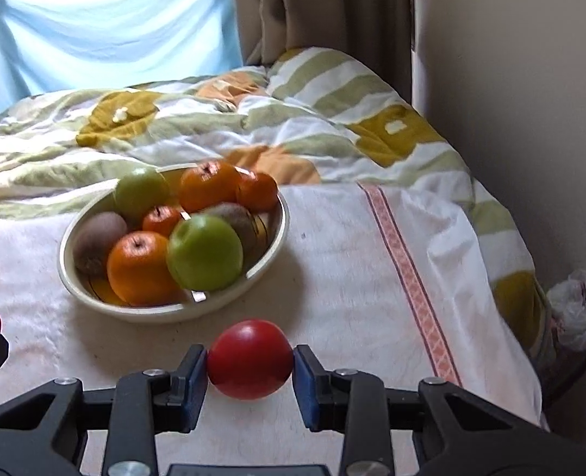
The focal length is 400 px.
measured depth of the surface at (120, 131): 92 centimeters
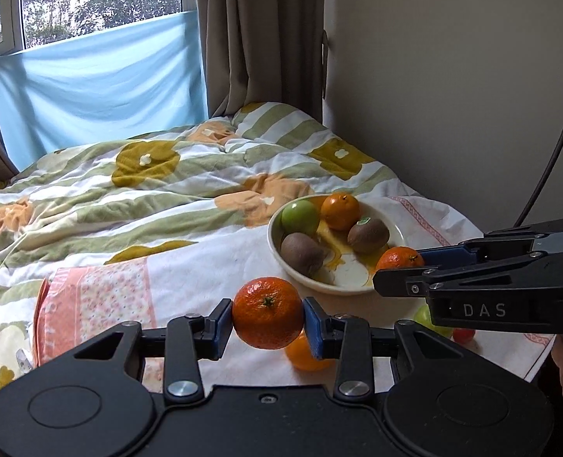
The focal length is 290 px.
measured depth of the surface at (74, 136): 116 centimeters
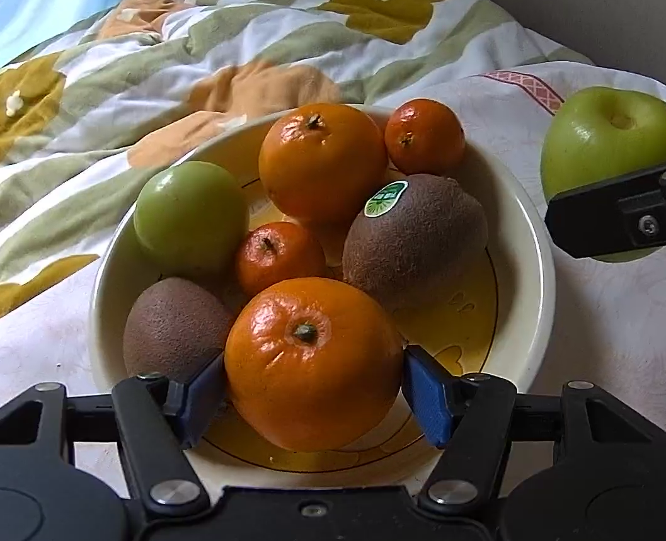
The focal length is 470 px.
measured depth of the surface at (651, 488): 6 centimeters
